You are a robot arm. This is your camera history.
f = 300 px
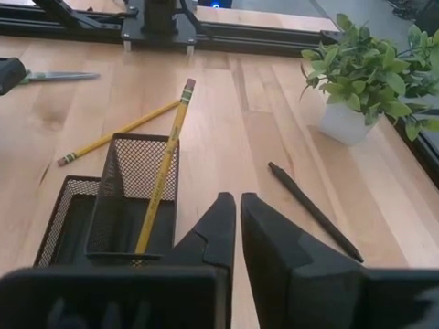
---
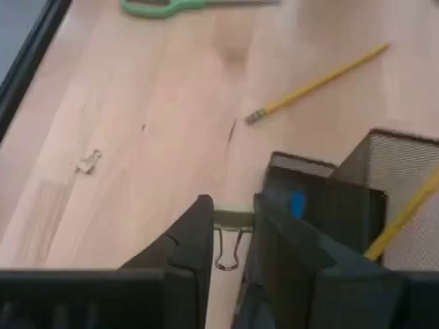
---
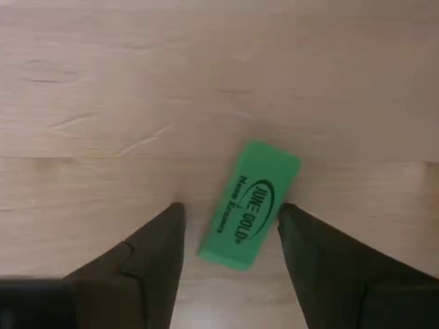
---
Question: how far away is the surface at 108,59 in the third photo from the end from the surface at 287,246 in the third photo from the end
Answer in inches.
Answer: 18.9

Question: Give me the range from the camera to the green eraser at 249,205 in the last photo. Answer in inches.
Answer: 4.1

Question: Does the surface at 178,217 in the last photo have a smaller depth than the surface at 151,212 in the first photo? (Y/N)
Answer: Y.

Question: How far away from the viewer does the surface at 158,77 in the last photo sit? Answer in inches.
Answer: 3.8

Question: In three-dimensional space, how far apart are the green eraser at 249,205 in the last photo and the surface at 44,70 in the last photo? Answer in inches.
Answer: 3.2

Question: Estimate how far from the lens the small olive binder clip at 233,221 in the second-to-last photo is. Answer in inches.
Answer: 3.9

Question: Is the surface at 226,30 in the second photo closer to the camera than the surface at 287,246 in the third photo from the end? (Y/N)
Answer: N.

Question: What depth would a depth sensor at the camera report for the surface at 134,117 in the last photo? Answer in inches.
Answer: 3.9

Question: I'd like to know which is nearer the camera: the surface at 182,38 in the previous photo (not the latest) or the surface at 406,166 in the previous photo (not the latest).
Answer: surface at 406,166 in the previous photo (not the latest)

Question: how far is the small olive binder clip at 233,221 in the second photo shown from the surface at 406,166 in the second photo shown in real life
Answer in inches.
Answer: 6.2

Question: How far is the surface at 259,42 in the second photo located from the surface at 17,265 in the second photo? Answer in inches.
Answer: 12.7

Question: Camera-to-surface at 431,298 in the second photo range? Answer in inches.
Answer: 1.4

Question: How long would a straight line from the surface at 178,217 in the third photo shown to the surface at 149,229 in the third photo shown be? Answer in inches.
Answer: 0.5

